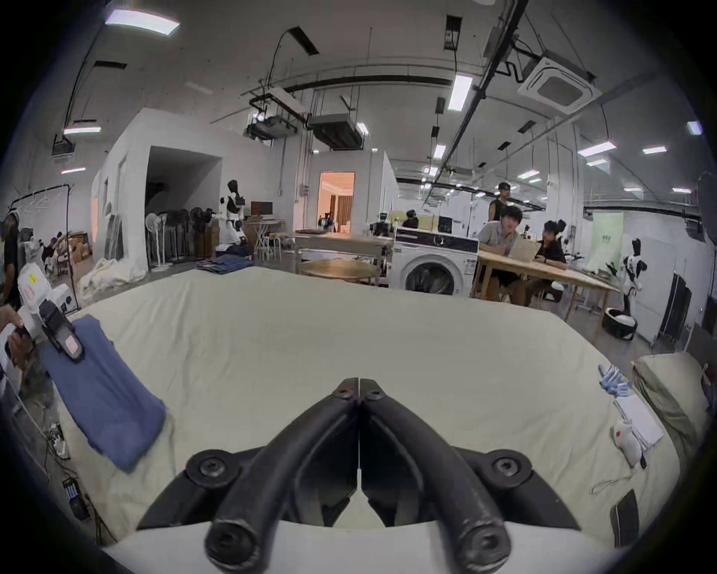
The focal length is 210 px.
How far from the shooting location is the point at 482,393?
34.4cm

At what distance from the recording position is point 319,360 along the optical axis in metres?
0.43

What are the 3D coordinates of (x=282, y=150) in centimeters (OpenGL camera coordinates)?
(-228.2, 409.8, -527.1)

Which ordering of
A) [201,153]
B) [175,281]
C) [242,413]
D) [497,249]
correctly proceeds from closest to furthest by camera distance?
[242,413], [175,281], [497,249], [201,153]

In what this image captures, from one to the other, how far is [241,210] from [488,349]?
13.803 feet

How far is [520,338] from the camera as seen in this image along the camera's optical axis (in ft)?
1.85

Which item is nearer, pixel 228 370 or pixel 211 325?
pixel 228 370

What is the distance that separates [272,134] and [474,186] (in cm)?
788.7

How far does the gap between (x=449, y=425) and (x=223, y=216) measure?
162.84 inches

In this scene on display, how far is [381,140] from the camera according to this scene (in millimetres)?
7771

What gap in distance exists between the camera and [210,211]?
348.0 cm

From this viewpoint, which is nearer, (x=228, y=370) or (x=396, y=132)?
(x=228, y=370)

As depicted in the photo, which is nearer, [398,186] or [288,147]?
[288,147]

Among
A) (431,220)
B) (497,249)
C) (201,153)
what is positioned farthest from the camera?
(431,220)

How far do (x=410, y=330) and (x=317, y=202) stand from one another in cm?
647.0

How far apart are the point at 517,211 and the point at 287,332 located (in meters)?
2.19

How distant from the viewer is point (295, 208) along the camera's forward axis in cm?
580.6

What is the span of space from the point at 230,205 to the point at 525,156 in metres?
9.39

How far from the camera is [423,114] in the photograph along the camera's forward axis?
5734 mm

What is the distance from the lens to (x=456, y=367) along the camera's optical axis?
43.0 centimetres

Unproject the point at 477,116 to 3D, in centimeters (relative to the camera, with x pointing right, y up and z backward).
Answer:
(404.3, 580.1, -493.7)

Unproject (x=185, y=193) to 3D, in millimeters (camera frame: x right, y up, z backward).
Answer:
(-4571, 2480, -4014)

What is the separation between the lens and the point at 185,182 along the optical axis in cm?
392.8
